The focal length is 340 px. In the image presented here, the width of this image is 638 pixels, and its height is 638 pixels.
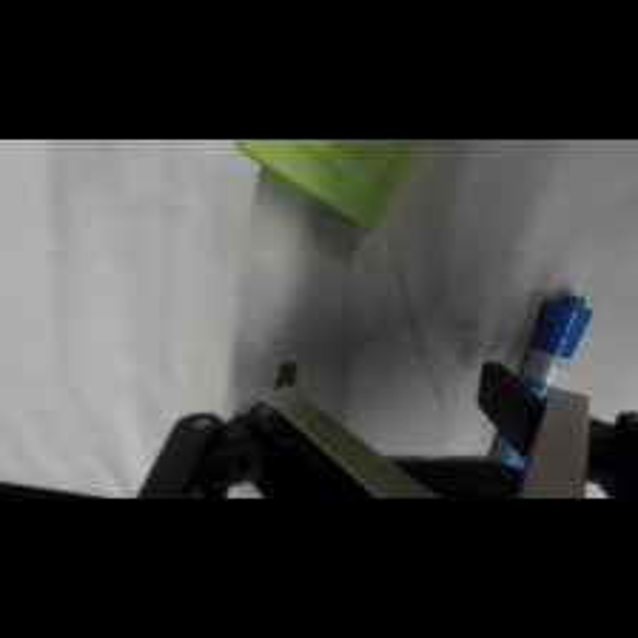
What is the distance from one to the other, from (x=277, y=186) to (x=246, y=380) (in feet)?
0.330

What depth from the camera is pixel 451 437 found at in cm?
19.4

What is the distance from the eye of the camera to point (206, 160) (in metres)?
0.156

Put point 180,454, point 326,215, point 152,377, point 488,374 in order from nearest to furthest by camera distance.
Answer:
1. point 180,454
2. point 488,374
3. point 326,215
4. point 152,377

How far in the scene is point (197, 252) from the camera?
16.9 centimetres

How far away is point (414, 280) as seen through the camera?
0.560 feet

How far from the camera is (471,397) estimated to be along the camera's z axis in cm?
18.7

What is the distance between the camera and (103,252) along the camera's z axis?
169mm

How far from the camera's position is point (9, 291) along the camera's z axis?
175 millimetres

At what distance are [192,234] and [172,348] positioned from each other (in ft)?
0.201

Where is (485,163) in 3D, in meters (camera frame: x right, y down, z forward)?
(0.075, -0.072, 0.155)

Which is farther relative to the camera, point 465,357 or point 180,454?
point 465,357

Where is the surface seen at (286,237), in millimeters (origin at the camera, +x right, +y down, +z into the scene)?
(-16, -41, 166)

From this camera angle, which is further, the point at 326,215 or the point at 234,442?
the point at 326,215

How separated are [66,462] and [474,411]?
0.238 meters

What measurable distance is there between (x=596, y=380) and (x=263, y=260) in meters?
0.185

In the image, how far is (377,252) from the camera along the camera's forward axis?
6.59 inches

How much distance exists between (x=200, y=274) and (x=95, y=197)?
5.9 cm

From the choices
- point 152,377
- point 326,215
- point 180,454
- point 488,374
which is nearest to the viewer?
point 180,454

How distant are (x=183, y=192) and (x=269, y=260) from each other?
0.164 ft

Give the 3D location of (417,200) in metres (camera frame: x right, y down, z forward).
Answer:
(0.045, -0.057, 0.161)

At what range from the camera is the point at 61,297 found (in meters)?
0.176

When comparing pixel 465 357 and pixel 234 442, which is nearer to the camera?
pixel 234 442
